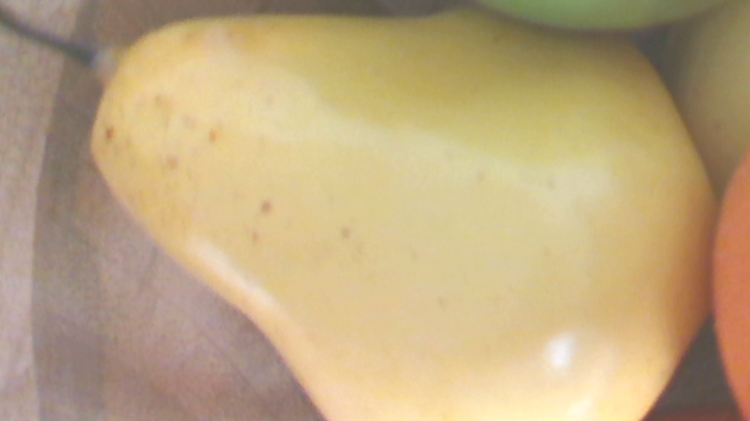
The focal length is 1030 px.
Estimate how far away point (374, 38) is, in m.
0.139
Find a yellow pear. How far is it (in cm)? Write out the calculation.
Location: (452, 204)
Edge pixels: (277, 17), (646, 411)
Size in the image = √((646 - 277)² + (411 - 17)²) = 540 px
Real size ≈ 7.2 cm
Depth = focal length × real size / size in the image = 1030 × 7.2 / 540 = 13.7 cm
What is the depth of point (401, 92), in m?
0.133
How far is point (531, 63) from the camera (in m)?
0.136
